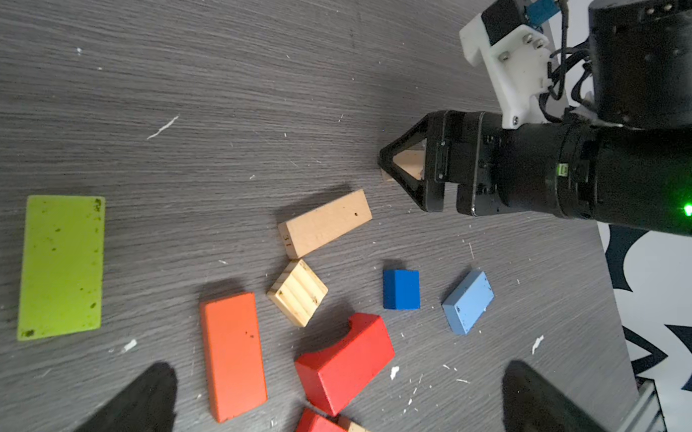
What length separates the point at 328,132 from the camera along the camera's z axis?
0.278 m

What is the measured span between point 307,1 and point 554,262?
445mm

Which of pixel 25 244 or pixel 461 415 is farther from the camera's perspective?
pixel 461 415

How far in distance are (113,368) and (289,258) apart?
0.370 feet

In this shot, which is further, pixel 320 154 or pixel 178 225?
pixel 320 154

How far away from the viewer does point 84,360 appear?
0.167 metres

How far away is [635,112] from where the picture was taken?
0.489 feet

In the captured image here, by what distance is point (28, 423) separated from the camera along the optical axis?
0.503 ft

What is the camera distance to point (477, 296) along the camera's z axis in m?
0.343

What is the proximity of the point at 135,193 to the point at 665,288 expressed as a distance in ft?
2.580

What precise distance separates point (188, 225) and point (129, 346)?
0.067 metres

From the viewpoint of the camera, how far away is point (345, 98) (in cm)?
29.3

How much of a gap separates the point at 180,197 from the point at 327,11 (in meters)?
0.207

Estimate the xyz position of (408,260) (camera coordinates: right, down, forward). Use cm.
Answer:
(5.7, 3.6, 31.3)

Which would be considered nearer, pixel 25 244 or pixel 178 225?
pixel 25 244

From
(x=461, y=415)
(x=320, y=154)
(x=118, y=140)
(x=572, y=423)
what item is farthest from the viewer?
(x=461, y=415)

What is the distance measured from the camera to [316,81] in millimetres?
277

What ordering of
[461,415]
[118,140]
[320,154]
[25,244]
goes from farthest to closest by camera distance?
[461,415], [320,154], [118,140], [25,244]

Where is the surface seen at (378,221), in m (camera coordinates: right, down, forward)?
(0.028, 0.003, 0.297)

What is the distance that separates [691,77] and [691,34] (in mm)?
16

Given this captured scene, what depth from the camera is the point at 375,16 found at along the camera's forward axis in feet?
1.096

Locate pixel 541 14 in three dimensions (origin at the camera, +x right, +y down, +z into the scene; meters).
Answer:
(0.129, -0.125, 0.219)

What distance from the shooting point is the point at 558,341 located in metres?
0.457
